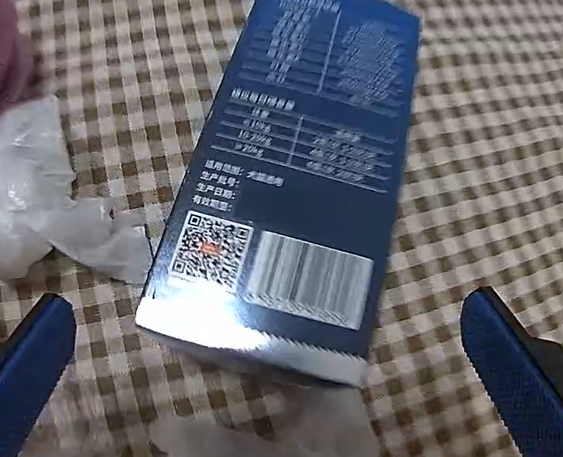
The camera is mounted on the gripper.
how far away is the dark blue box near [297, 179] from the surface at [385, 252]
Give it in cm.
2.9 centimeters
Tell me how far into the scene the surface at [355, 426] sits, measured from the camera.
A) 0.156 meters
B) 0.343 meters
A
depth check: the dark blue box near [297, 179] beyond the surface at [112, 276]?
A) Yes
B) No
B
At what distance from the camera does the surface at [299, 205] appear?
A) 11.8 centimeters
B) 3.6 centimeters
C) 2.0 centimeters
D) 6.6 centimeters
A
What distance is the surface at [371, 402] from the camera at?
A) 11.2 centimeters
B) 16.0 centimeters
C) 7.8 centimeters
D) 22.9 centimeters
B
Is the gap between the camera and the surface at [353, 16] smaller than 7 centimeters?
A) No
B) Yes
A
